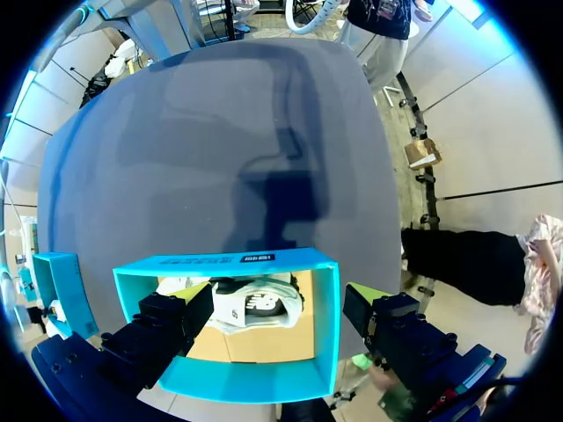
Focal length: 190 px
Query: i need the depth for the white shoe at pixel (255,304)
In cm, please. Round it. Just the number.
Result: 31
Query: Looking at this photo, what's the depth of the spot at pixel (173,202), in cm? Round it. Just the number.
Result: 36
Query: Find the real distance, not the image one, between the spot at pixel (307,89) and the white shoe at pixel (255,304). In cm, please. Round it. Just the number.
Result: 51
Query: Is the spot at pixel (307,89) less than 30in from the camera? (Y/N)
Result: Y
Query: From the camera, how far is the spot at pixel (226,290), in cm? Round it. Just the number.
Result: 28
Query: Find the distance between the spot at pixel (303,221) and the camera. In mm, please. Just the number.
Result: 380
